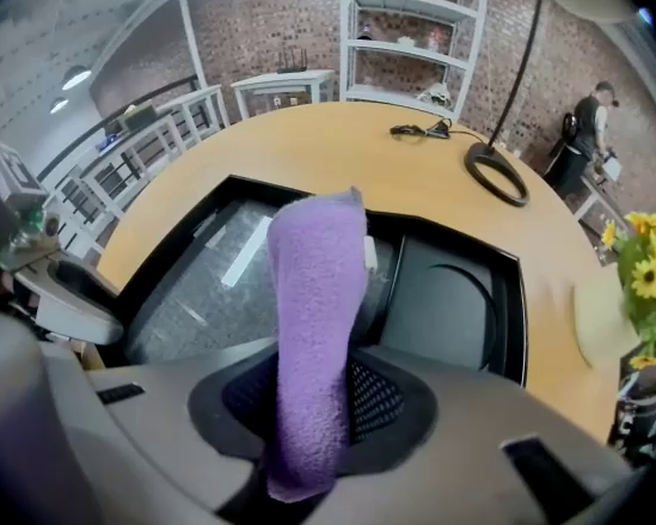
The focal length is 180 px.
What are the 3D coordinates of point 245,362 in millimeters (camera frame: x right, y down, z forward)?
(-33, 42, 66)

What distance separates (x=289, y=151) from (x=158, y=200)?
8.94 inches

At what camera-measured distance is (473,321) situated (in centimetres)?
10.8

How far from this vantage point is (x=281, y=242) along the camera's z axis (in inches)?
3.28

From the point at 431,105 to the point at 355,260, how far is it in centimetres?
174.8

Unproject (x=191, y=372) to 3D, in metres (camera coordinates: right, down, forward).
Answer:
(-0.049, 0.042, 0.051)

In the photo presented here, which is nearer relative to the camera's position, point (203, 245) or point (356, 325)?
point (356, 325)

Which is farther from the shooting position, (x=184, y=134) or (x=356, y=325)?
(x=184, y=134)

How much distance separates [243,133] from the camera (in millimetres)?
318

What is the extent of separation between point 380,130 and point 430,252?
1.033ft

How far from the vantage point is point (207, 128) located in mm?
2021

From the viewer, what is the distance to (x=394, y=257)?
15.2cm

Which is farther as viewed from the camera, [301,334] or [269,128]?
[269,128]

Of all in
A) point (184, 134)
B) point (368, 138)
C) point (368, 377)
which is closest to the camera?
point (368, 377)

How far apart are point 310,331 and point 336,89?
2.318 meters

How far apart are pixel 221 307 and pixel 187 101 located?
7.015 ft

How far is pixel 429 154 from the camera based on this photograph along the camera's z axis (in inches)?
10.80

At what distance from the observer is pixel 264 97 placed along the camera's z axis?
1673 millimetres

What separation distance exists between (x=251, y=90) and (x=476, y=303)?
2.003 meters

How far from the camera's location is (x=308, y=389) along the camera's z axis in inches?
2.98

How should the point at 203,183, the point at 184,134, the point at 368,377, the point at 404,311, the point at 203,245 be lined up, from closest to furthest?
the point at 368,377 < the point at 404,311 < the point at 203,245 < the point at 203,183 < the point at 184,134

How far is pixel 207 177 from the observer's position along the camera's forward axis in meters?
0.226

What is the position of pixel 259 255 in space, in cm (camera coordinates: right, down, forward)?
(-6.0, -0.6, 15.3)
